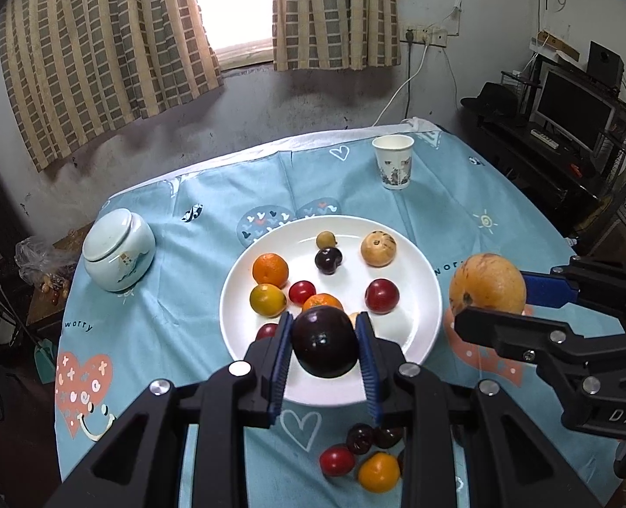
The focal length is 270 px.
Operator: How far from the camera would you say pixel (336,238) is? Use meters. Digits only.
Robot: 0.376
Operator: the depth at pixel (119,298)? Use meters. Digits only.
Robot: 0.341
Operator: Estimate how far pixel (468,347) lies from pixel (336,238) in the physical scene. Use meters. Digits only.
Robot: 0.228
